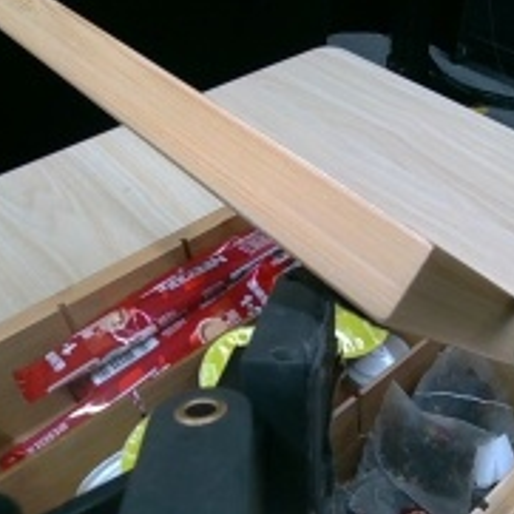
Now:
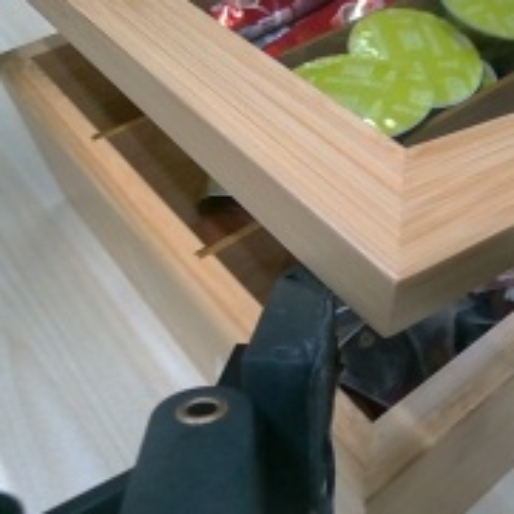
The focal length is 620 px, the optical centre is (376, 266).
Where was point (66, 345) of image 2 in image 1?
out of view
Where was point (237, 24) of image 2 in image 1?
[104, 348]
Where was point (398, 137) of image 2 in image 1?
hidden
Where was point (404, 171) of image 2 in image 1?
out of view
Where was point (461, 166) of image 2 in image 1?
out of view
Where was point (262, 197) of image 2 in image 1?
out of view
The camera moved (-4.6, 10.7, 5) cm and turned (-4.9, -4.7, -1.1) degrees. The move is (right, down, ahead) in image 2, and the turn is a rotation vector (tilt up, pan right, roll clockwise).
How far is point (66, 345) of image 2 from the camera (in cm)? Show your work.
In image 1: out of view, so can't triangulate
Depth ≈ 23.8 cm
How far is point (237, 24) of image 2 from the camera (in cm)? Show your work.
In image 1: (104, 348)
Lens distortion: small
Without the rotation = (104, 348) rotated by (4.9, 4.7, 1.1) degrees = (163, 288)
Disparity in y = 288 - 24 = 264 px
Pixels from centre = 288 - 266 = 22 px
Depth = (focal length · move down - pixels from centre · move ahead) / disparity = (620 · 10.7 - 22 · 5) / 264 = (6634 - 110) / 264 = 6524 / 264 = 24.7 cm
